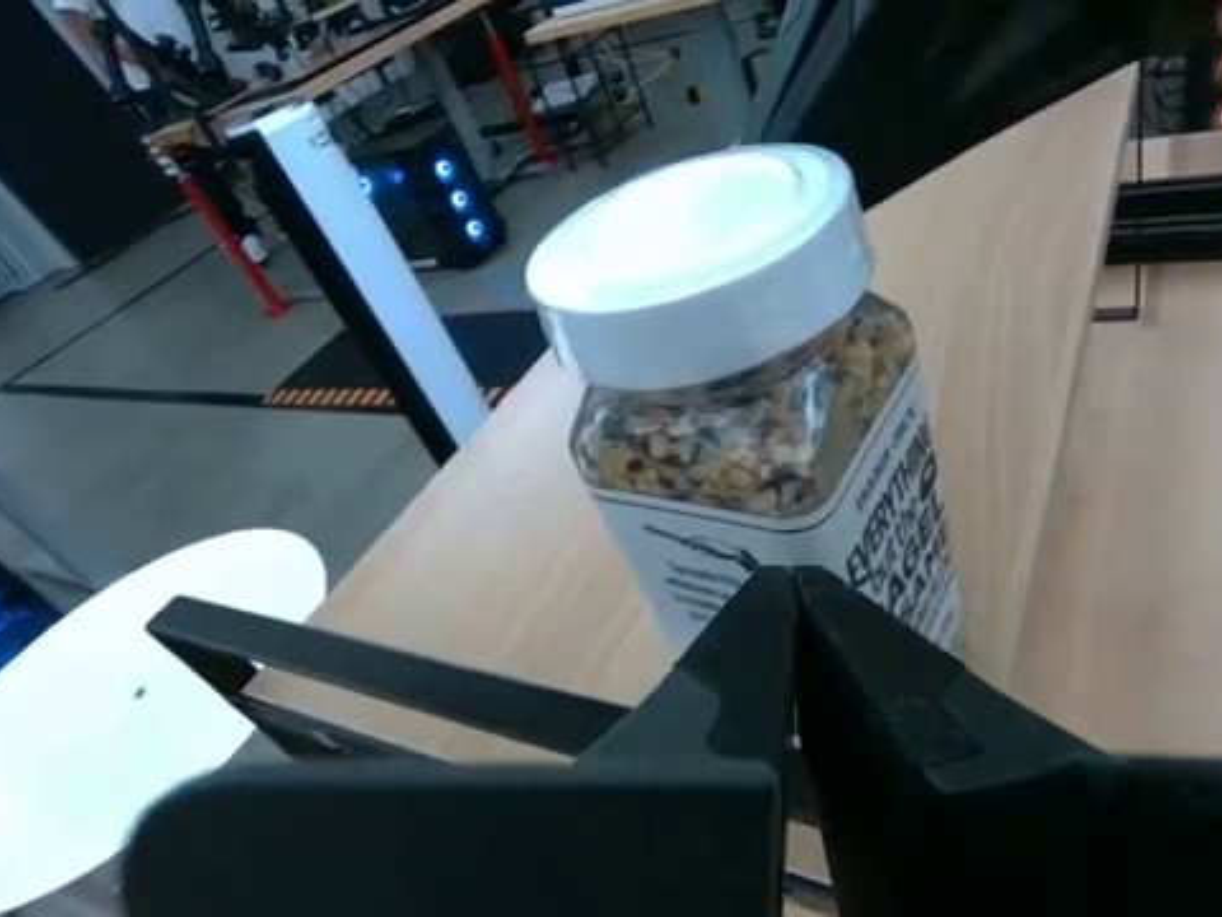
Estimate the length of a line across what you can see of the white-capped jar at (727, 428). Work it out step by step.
Actual size ≈ 5.4 cm
Edges: (578, 467), (918, 379)
Size in pixels = √((918 - 578)² + (467 - 379)²) = 351 px
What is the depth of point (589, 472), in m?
0.13
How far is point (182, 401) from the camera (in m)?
3.16
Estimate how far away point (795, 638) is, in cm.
8.5
